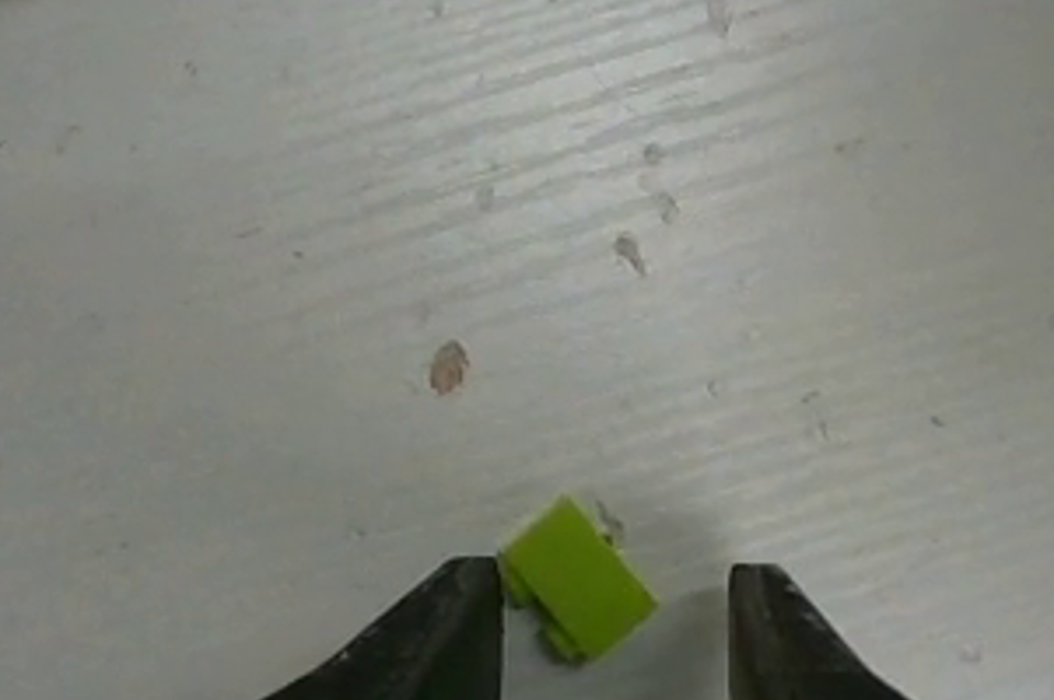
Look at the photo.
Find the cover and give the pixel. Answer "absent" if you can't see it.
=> absent
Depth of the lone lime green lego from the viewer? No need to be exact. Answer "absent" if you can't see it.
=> 15 cm
